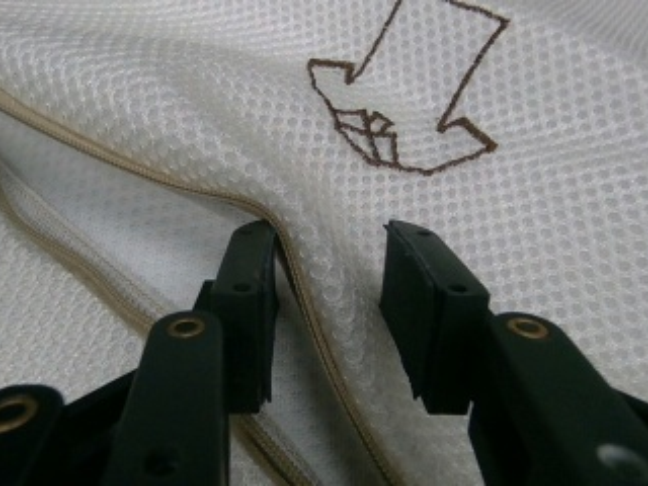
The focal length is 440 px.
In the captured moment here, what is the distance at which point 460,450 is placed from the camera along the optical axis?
3.46 inches

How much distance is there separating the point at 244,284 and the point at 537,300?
6.7 cm

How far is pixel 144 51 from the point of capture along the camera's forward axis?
0.111 m

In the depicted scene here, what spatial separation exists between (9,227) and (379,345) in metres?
0.091

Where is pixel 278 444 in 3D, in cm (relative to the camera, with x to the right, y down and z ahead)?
(-0.9, 4.0, 8.6)

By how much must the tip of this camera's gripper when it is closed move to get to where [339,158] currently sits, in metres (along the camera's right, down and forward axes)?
(0.003, -0.028, 0.001)

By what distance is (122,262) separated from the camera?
10.4cm

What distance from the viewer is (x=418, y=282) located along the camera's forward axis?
79 millimetres

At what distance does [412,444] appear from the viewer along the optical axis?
0.087m

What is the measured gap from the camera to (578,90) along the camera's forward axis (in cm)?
11.6

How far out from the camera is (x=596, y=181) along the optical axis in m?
0.108

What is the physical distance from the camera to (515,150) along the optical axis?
112 millimetres

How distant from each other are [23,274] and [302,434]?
0.240 ft

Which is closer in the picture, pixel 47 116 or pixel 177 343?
pixel 177 343

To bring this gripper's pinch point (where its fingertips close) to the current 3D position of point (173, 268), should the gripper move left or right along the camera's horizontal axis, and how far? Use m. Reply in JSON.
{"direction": "left", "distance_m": 0.037}

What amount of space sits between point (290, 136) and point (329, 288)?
4.2 centimetres

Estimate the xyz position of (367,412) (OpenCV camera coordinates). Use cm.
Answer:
(0.8, 3.4, 8.8)

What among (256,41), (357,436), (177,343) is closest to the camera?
(177,343)

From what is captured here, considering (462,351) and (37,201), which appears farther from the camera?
(37,201)

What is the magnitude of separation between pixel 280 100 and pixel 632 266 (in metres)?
0.093

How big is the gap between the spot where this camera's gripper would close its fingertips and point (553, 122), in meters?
0.067

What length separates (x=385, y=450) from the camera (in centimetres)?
8.6

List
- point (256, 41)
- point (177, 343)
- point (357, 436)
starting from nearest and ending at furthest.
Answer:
point (177, 343), point (357, 436), point (256, 41)

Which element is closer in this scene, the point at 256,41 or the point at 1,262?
the point at 1,262

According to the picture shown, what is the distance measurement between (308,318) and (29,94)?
0.085 meters

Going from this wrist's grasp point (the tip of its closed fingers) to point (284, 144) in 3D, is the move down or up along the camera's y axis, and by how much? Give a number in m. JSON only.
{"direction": "up", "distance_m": 0.031}

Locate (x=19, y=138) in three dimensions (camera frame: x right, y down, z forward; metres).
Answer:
(-0.077, -0.027, 0.106)
